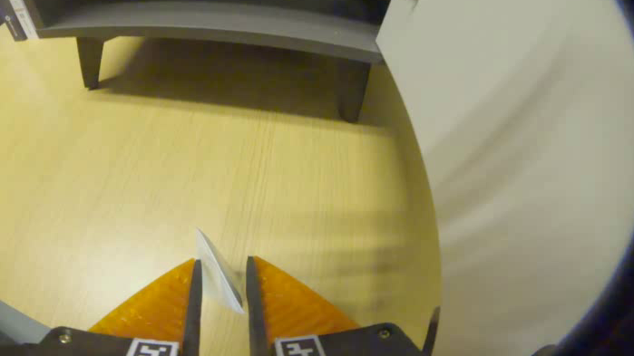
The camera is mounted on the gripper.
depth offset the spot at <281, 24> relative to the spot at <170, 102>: -0.067 m.
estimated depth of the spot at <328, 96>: 0.366 m.
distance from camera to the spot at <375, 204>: 0.306 m.
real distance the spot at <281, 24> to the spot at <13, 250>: 0.361 m.
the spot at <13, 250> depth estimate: 0.164 m.
